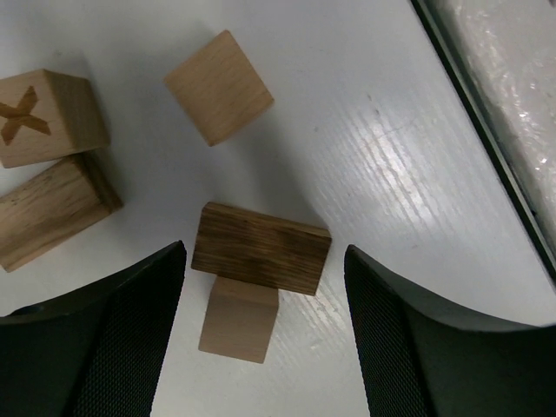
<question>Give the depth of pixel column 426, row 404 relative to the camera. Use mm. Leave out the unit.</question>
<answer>72</answer>
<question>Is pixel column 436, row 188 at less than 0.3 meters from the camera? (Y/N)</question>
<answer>Y.</answer>
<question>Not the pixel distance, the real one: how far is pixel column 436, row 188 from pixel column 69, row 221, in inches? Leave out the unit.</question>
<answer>6.7</answer>
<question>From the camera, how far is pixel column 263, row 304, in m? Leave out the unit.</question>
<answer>0.144</answer>
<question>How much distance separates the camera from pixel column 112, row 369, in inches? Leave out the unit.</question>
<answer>3.4</answer>
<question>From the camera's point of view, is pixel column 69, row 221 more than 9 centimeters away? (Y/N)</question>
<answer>Y.</answer>
